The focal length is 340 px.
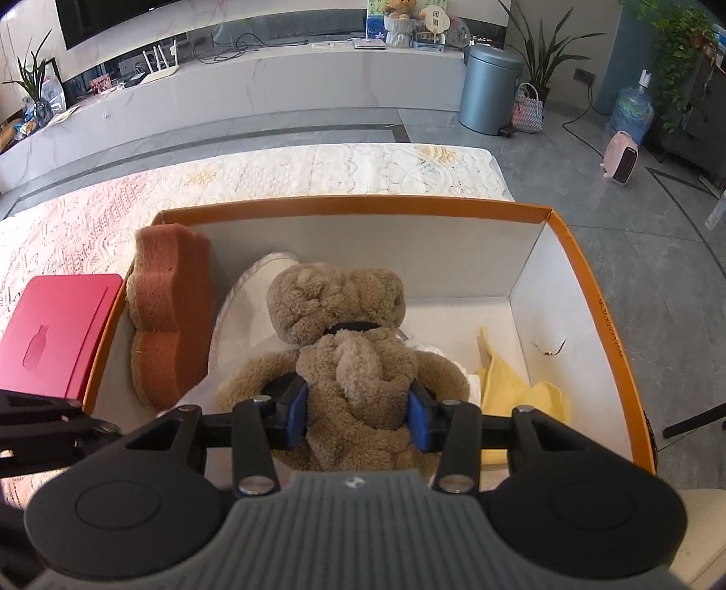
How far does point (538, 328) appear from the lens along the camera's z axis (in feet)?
0.81

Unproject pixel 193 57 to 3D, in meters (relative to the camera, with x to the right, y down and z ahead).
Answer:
(-0.852, -1.274, 1.234)

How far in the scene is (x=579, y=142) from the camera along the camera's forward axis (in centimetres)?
140.3

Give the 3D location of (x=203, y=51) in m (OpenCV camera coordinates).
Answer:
(-0.795, -1.295, 1.231)

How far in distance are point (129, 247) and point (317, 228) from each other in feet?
0.89

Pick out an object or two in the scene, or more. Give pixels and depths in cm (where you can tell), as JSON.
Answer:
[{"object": "brown scalloped cushion", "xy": [169, 317], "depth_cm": 16.6}, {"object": "red flat box", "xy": [51, 336]}, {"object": "pale lace cloth", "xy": [317, 171]}, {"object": "brown teddy bear", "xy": [344, 326], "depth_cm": 13.0}, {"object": "yellow cloth", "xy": [513, 390], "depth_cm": 23.6}, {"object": "orange-rimmed cardboard box", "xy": [590, 290], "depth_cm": 18.1}]

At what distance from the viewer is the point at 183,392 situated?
17.5cm

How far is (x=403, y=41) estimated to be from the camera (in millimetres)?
1214

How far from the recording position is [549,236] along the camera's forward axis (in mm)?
224

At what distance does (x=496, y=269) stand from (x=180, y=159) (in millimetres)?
1443

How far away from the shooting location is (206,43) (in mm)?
1201

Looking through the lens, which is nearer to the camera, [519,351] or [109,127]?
[519,351]

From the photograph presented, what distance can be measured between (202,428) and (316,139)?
1.39 meters

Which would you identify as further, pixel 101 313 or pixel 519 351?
pixel 519 351

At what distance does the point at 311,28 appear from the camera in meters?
1.25

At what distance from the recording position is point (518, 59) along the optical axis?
40.97 inches

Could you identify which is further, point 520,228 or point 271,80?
point 271,80

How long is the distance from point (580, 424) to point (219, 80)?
5.655 ft
